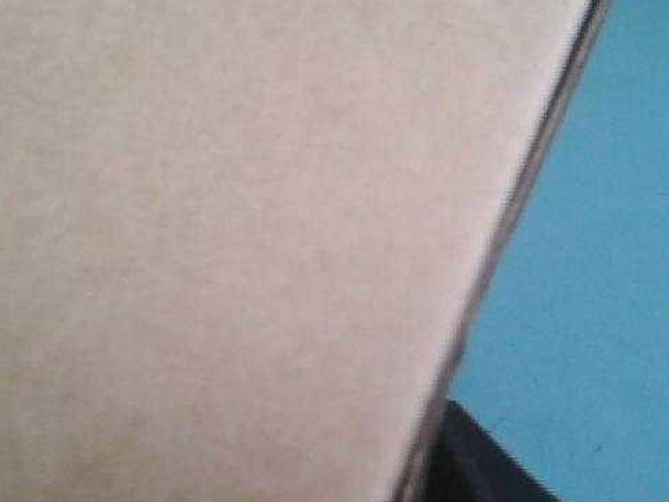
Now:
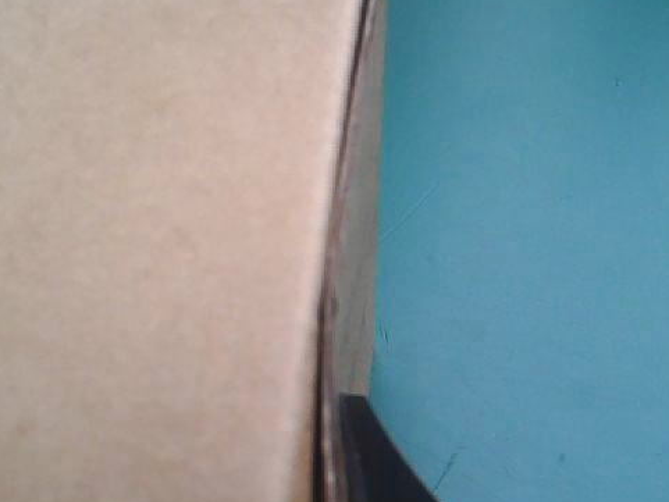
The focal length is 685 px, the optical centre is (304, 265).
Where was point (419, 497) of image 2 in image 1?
on the gripper
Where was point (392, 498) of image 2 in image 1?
on the gripper
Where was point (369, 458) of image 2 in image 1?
on the gripper
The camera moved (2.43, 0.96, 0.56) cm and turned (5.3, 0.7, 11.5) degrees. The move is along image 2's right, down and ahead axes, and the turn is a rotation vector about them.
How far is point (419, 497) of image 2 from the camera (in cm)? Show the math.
Same point in image 1: it moves with the camera, so can't triangulate
Depth by eye ≈ 8.6 cm
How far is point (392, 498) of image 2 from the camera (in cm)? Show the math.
Same point in image 1: it moves with the camera, so can't triangulate
Depth by eye ≈ 8.6 cm
